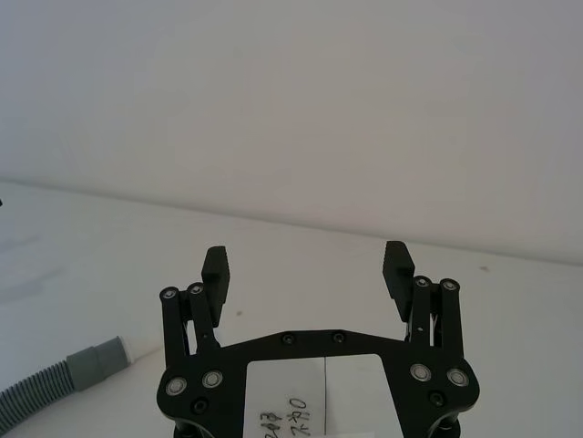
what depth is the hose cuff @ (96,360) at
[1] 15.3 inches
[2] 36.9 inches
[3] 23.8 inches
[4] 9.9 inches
4
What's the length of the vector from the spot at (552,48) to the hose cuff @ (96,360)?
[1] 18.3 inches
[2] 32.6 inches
1
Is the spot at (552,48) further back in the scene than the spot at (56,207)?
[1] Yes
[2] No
2
